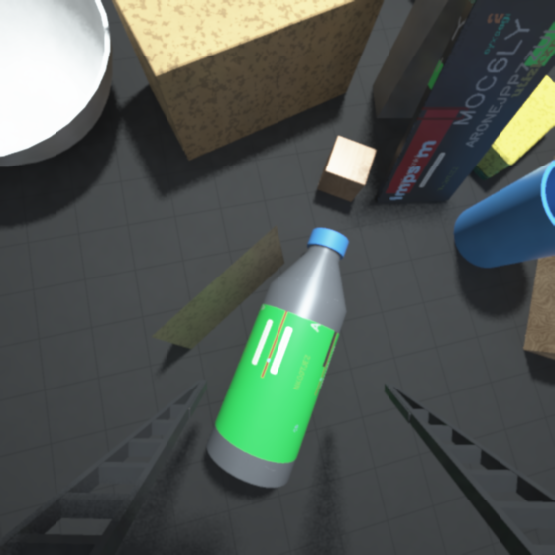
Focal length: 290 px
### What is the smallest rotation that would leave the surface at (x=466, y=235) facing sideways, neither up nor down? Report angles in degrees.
2°

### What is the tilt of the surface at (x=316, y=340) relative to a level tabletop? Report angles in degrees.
22°

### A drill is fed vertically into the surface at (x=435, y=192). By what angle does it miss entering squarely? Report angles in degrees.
69°

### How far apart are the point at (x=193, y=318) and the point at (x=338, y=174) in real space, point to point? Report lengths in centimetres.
16 cm

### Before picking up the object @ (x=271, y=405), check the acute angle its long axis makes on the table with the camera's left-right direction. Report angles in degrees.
69°

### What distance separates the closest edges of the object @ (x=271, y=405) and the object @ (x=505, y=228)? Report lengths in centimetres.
11 cm

